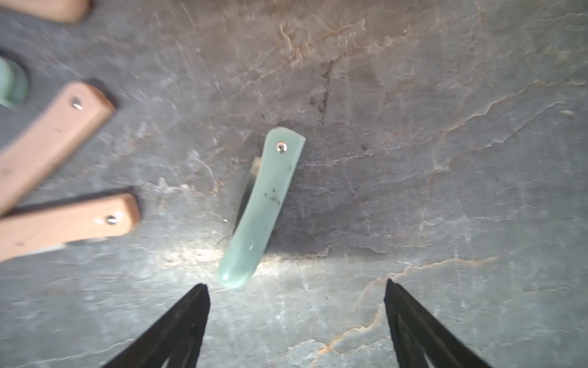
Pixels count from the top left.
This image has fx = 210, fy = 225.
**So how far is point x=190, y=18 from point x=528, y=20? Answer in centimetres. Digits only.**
20.9

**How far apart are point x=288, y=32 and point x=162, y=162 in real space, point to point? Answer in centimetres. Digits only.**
10.4

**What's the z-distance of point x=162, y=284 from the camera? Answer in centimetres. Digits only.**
13.3

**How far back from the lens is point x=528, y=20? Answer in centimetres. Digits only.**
13.0

